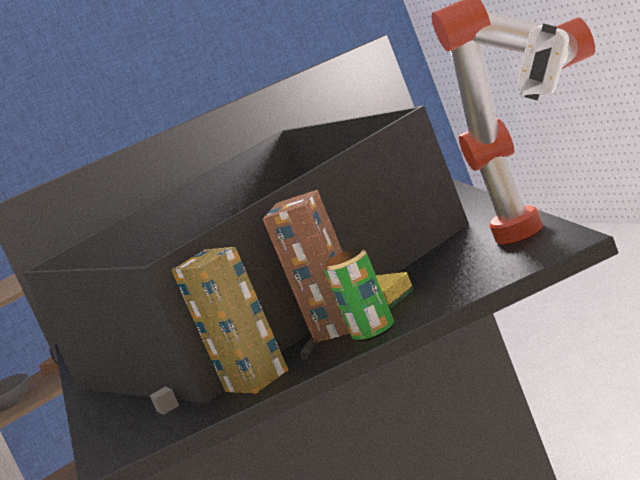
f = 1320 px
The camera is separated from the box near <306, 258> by 1.94 m.
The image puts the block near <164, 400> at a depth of 1.94 m.
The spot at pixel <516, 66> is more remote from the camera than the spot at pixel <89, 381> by 2.81 m.
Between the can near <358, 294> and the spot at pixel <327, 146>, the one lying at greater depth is the spot at pixel <327, 146>.
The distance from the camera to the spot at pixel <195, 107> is 4.90 m.
